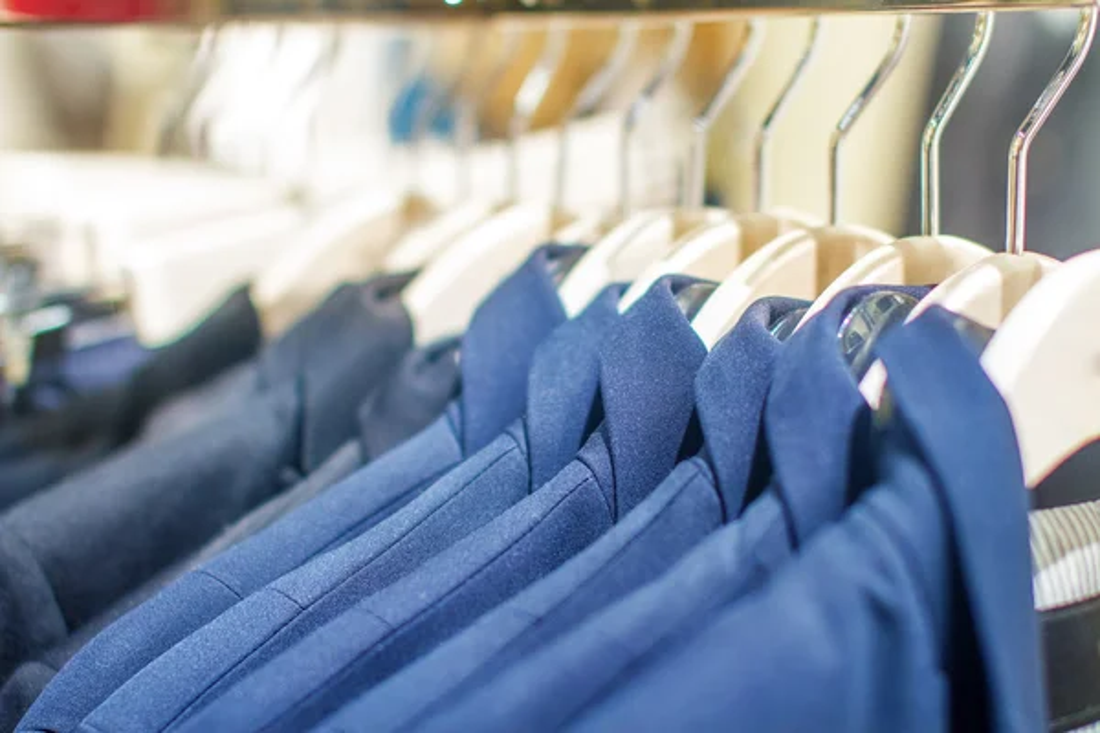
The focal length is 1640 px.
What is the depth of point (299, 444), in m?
0.818
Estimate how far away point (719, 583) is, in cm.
52.5
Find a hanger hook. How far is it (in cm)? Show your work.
Pixel: (943, 121)
Edge pixels: (921, 233), (981, 13)
Span in the image = √((981 − 921)² + (233 − 13)²) = 228 px
Physical span ≈ 9.5 cm
Depth = focal length × physical span / span in the image = 1640 × 9.5 / 228 = 68.3 cm
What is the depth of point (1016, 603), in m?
0.500
